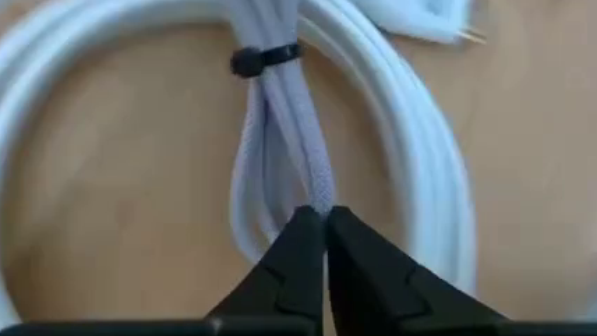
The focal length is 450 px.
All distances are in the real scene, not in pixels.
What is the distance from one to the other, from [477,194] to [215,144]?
0.264ft

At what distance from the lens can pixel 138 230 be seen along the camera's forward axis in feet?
0.386

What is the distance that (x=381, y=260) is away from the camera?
78mm

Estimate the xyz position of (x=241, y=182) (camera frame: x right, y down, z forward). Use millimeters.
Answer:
(-15, 4, 120)

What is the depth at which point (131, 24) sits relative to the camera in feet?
0.360

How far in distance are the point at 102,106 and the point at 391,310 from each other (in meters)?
0.091

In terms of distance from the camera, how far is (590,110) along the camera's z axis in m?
0.150

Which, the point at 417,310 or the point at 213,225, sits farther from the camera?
the point at 213,225

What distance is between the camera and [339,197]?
5.17 inches

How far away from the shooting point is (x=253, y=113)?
0.378 ft

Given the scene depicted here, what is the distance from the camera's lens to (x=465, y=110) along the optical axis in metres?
0.140

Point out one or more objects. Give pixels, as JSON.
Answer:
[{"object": "white cable", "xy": [282, 112]}]

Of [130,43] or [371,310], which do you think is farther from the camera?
[130,43]

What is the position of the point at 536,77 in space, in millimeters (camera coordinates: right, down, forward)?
(76, -29, 146)

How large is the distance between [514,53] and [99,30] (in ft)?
0.405

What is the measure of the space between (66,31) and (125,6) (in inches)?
0.59

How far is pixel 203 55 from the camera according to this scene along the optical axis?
122 mm

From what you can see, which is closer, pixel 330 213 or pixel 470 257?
pixel 330 213
